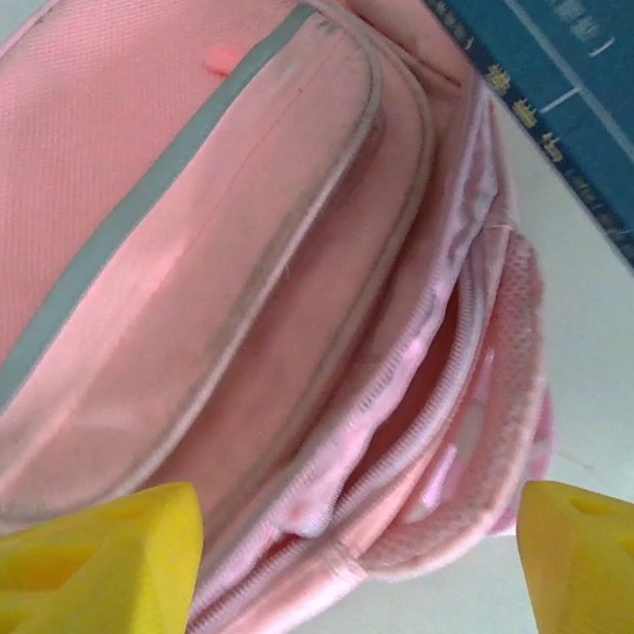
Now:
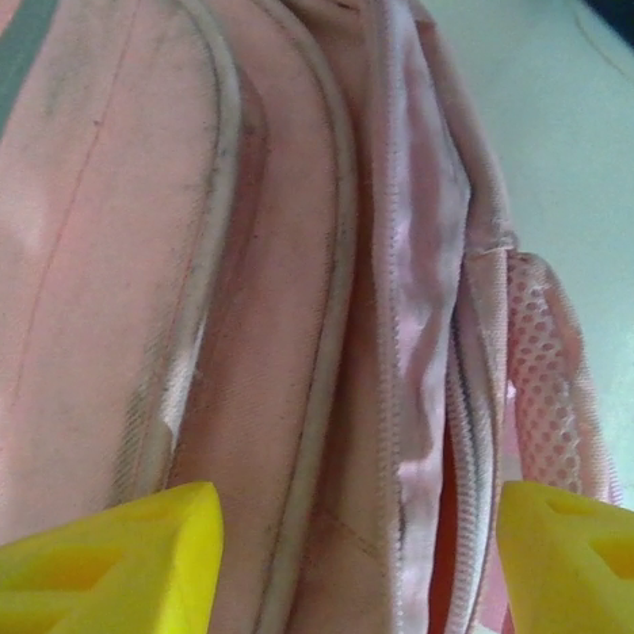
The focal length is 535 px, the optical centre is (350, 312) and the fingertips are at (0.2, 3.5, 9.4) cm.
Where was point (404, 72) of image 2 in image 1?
[480, 116]
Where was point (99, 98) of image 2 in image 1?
[305, 78]
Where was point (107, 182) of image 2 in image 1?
[299, 116]
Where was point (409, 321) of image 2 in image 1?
[456, 220]
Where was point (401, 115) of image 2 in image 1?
[474, 134]
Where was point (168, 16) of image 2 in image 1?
[354, 49]
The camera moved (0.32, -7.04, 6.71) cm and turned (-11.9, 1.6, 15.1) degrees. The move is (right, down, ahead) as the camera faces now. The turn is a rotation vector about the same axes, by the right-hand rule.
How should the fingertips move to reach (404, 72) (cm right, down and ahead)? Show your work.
Same point in image 1: (480, 116)
Lens distortion: small
Without the rotation = (480, 116) rotated by (11.9, -1.6, -15.1) degrees = (401, -49)
Parallax in y = -49 - 72 = -121 px
Pixels from centre = -49 - 312 = -361 px
Depth = (focal length * move down - pixels from centre * move ahead) / parallax = (535 * (-7.04) - (-361) * 6.71) / (-121) = (-3766.4 - (-2422.31)) / (-121) = -1344.09 / (-121) = 11.1 cm
Right of the camera = (x - centre x) * depth / focal length = (404 - 350) * 11.1 / 535 = 1.1 cm
Down from the camera = (y - centre y) * depth / focal length = (72 - 312) * 11.1 / 535 = -5.0 cm
From the fingertips = (right, down, depth) - fingertips = (1.1, -5.0, 11.1) - (0.2, 3.5, 9.4) = (0.9, -8.5, 1.7) cm
Between the fingers? no
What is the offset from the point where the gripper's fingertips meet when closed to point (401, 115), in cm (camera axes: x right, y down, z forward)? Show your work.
Same point in image 1: (474, 134)
Lens distortion: small
Without the rotation = (474, 134) rotated by (11.9, -1.6, -15.1) degrees = (399, -26)
Parallax in y = -26 - 115 = -141 px
Pixels from centre = -26 - 312 = -338 px
Depth = (focal length * move down - pixels from centre * move ahead) / parallax = (535 * (-7.04) - (-338) * 6.71) / (-141) = (-3766.4 - (-2267.98)) / (-141) = -1498.42 / (-141) = 10.6 cm
Right of the camera = (x - centre x) * depth / focal length = (401 - 350) * 10.6 / 535 = 1.0 cm
Down from the camera = (y - centre y) * depth / focal length = (115 - 312) * 10.6 / 535 = -3.9 cm
From the fingertips = (right, down, depth) - fingertips = (1.0, -3.9, 10.6) - (0.2, 3.5, 9.4) = (0.8, -7.4, 1.2) cm
Between the fingers? no
